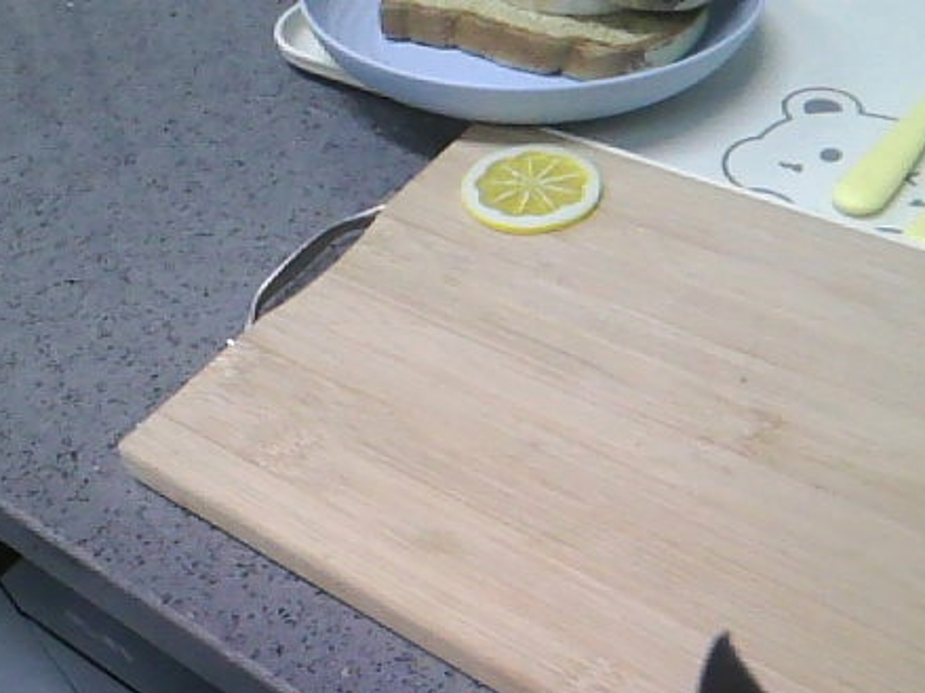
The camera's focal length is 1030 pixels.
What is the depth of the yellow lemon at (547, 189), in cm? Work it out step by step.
Real size ≈ 5.7 cm
Endpoints: (462, 189), (599, 189)
Size in the image = 599 - 462 = 137 px
Distance from the camera = focal length * real size / size in the image = 1030 * 5.7 / 137 = 42.9 cm
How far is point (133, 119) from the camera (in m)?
0.53
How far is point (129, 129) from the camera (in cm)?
52.2
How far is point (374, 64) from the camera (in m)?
0.47
